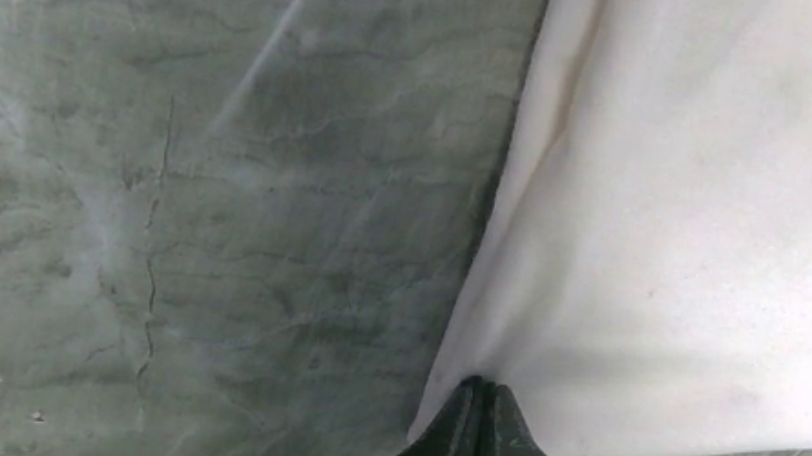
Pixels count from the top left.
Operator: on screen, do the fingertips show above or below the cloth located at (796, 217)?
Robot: below
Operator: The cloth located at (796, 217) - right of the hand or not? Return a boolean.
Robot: true
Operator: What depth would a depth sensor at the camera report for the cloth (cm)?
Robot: 15.3 cm
